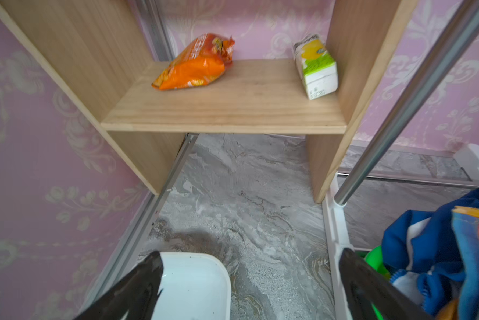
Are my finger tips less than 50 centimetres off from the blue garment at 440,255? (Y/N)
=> Y.
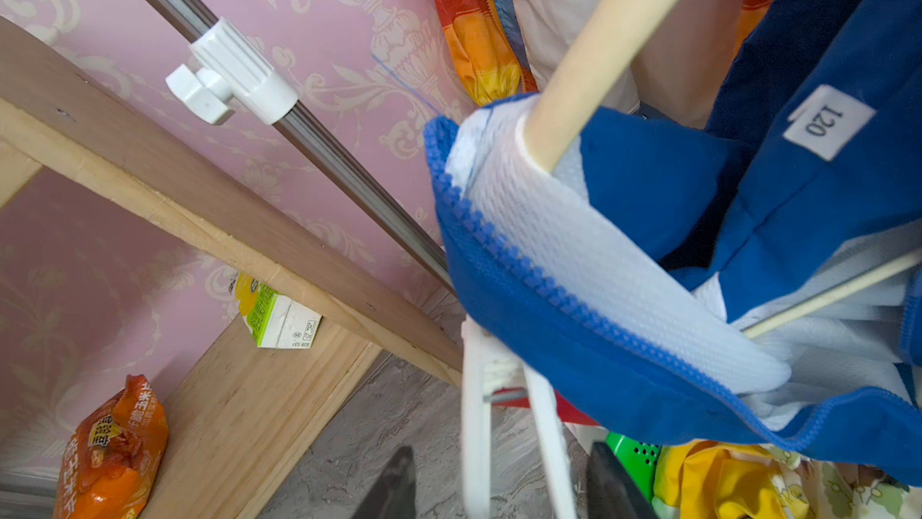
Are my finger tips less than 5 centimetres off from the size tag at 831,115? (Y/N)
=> N.
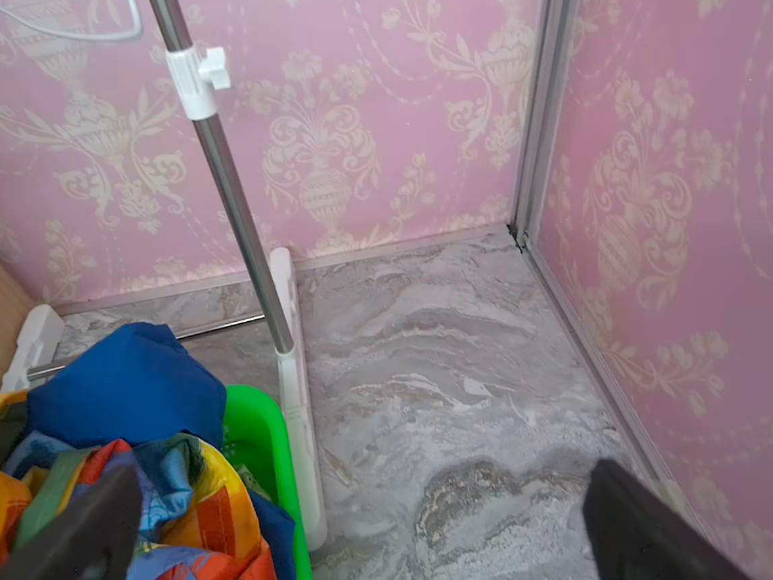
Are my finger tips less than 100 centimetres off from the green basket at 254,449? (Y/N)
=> Y.
